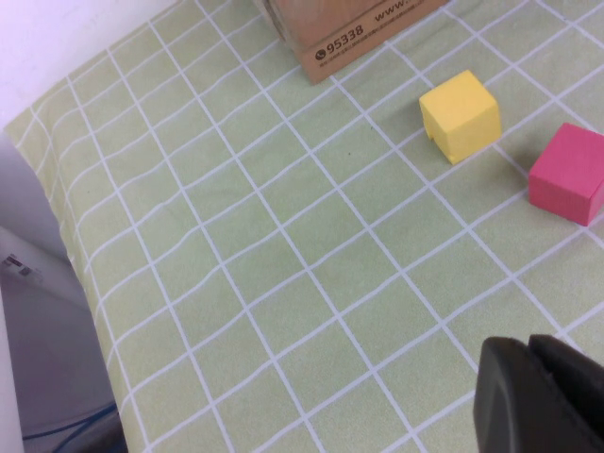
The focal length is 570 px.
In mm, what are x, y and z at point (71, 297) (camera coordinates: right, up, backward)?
(-284, -80, -719)

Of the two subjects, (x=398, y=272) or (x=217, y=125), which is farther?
(x=217, y=125)

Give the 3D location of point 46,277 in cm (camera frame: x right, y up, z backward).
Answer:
(-29.0, -5.1, -66.4)

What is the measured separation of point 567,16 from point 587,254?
17.7 centimetres

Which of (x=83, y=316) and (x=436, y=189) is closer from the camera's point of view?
(x=436, y=189)

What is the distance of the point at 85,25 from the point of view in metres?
0.534

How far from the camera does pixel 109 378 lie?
39.5 centimetres

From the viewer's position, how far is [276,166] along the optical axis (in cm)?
41.5

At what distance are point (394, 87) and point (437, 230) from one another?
0.398 feet

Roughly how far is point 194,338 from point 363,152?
170mm

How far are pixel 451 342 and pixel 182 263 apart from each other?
0.192m

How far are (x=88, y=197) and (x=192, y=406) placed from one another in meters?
0.208

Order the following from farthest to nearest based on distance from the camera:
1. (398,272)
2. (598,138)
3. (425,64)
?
(425,64), (398,272), (598,138)

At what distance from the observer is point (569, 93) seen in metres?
0.361

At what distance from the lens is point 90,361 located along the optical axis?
91.5 cm

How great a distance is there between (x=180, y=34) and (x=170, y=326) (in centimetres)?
28.2

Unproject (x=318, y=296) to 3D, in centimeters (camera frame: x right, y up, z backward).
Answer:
(1.3, -3.9, -35.6)

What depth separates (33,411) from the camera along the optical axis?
3.147 feet

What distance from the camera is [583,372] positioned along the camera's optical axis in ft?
0.306

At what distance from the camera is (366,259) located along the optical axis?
0.357 metres

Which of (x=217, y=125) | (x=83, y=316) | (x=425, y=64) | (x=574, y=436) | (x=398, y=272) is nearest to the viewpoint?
(x=574, y=436)

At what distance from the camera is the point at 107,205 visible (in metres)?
0.456
